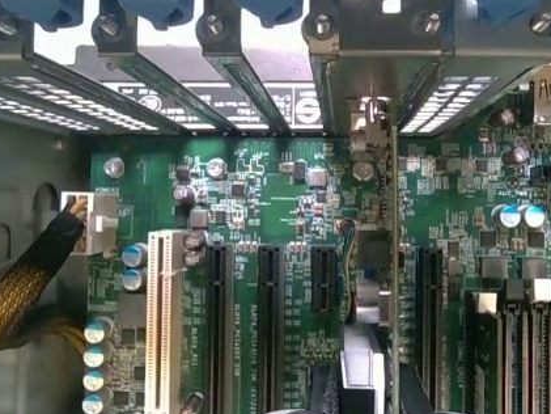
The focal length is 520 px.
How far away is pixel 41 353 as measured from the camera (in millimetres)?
199

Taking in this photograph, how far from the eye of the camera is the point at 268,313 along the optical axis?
205 mm

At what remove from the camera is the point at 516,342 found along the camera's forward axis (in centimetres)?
19.3

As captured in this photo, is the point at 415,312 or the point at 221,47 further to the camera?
the point at 415,312

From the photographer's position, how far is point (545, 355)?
19.1cm

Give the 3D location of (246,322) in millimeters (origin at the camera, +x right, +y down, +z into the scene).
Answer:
(-11, 46, 208)

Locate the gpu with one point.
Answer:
(365, 376)

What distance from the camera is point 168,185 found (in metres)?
0.21

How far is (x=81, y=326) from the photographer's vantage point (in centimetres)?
21.7

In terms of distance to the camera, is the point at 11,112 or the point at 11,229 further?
the point at 11,229

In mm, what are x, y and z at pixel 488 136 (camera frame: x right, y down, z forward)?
(85, -28, 196)

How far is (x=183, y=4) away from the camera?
91 mm

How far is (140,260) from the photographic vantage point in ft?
0.68

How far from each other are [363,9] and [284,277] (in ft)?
0.43

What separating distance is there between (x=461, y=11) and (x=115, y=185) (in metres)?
0.16

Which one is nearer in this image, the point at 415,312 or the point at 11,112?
the point at 11,112

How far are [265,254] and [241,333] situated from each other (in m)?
0.03

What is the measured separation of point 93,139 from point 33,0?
0.13m
